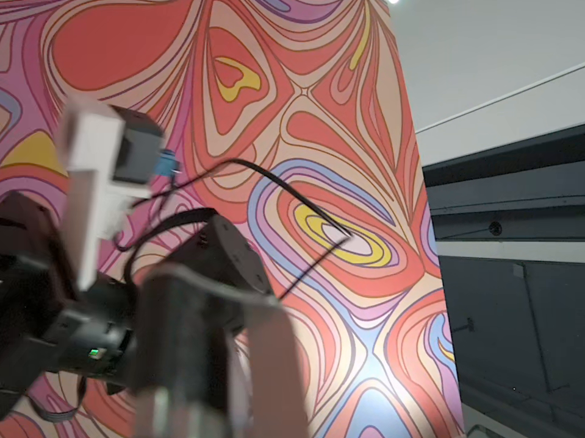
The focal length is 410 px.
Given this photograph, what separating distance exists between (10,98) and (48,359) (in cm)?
66.9

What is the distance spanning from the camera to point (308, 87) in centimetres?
87.5

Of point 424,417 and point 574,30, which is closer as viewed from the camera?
point 424,417

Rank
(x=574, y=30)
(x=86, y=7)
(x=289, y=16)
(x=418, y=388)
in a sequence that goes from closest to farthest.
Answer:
(x=86, y=7) < (x=289, y=16) < (x=418, y=388) < (x=574, y=30)

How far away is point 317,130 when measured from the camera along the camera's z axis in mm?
875

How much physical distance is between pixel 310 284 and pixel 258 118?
335 millimetres

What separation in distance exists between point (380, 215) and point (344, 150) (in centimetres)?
15.3

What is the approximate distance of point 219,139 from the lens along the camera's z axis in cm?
80.2

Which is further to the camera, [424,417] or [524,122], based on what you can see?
[524,122]

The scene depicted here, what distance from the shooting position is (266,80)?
0.843 m

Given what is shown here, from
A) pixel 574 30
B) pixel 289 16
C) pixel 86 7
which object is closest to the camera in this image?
pixel 86 7

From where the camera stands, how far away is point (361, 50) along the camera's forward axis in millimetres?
926

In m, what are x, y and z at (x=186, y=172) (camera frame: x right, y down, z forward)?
(-0.208, -0.087, 0.776)

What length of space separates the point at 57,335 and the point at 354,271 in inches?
28.94

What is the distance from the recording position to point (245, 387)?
6.9 centimetres

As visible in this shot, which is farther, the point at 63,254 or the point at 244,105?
the point at 244,105

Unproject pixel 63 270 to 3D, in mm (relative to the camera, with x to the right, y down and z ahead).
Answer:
(-124, 26, 211)

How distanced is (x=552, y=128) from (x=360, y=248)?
1468 millimetres

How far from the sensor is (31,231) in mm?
203

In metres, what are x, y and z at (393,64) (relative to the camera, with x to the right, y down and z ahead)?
(0.227, -0.337, 0.949)

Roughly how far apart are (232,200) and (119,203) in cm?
59.5

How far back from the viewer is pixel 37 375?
199 mm

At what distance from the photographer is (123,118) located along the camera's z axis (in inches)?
7.87
